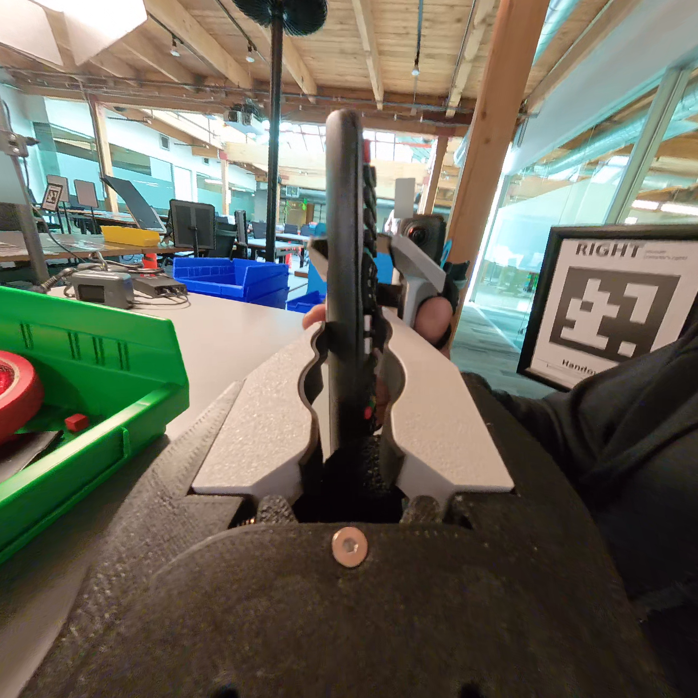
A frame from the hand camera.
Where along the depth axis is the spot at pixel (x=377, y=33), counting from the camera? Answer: About 357.9 centimeters.
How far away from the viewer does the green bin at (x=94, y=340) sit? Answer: About 24.4 centimeters.
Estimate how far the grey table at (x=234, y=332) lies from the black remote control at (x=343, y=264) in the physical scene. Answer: About 43.0 centimeters.
